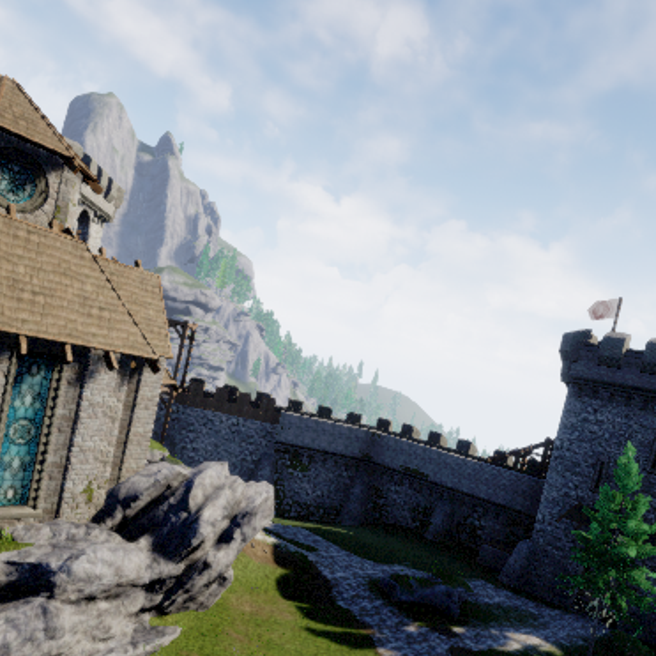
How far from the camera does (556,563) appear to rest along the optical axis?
33.0 m

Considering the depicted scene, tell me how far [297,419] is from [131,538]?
96.1 feet

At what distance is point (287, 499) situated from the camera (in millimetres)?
48130

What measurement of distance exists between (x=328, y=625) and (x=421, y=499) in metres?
22.5

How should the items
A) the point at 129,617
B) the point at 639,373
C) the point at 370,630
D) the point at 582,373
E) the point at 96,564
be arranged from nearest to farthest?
the point at 96,564 → the point at 129,617 → the point at 370,630 → the point at 639,373 → the point at 582,373

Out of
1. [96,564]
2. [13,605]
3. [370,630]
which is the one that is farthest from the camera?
[370,630]

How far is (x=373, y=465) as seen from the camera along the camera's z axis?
47.6 m

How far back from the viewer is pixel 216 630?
65.9ft

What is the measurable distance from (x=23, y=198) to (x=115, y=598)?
13539 mm

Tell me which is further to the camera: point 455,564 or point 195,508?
point 455,564

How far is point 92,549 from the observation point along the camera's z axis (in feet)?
54.8

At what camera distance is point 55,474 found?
1812cm

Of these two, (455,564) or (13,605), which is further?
(455,564)

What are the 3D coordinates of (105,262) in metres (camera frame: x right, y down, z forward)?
(-8.47, -2.24, 23.46)

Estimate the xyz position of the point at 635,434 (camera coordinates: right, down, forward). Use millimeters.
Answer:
(18613, 6485, 31976)

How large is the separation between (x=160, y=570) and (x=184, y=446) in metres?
30.6

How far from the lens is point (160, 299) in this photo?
24677mm

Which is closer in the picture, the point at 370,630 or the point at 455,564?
the point at 370,630

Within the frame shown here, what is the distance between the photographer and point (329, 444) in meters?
48.1

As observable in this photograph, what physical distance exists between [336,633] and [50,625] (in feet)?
39.8

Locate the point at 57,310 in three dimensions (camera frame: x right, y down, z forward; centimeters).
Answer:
(-793, -31, 1793)

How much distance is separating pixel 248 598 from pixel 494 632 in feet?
40.6

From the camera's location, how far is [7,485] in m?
17.3
